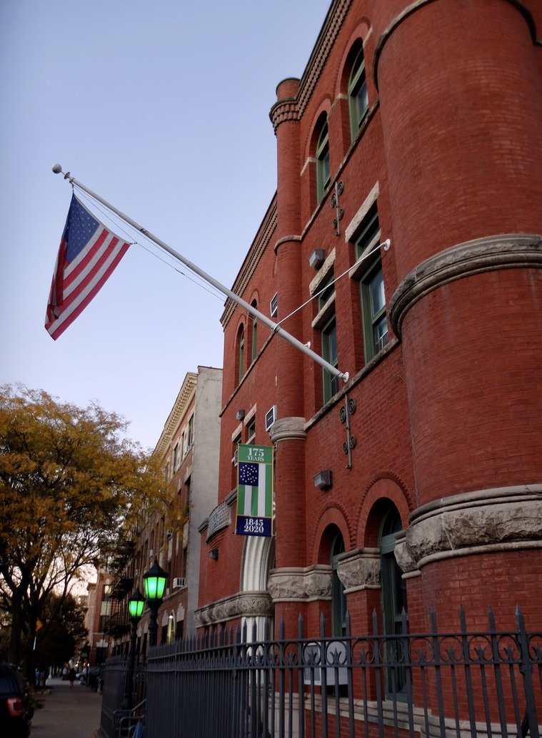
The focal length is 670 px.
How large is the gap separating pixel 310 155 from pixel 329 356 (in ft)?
17.1

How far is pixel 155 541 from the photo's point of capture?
130ft

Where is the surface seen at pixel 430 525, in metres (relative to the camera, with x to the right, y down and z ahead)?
(1.61, 1.59, 6.81)

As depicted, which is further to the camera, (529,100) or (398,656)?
(529,100)

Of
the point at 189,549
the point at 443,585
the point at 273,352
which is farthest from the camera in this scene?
the point at 189,549

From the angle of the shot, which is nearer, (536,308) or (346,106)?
(536,308)

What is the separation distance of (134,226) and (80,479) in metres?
16.0

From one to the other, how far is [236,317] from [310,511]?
35.2 feet

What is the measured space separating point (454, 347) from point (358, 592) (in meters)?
4.40

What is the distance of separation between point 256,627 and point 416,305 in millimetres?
4260

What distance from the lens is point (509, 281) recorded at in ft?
24.0

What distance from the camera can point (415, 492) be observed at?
27.8 ft

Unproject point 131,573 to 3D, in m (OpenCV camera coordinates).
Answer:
(-11.62, 16.98, 55.84)

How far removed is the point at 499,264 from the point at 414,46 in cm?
379

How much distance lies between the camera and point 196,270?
1113 centimetres

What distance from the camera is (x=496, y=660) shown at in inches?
157

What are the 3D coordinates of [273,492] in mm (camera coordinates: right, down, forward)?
(62, 2685, 14664)

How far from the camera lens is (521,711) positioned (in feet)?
18.3

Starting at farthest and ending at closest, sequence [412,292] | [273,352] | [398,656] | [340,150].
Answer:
[273,352]
[340,150]
[412,292]
[398,656]

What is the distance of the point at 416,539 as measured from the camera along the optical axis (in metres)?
7.01

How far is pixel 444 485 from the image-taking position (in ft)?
22.7

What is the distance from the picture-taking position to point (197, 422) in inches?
1213

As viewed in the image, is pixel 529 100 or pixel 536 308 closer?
pixel 536 308
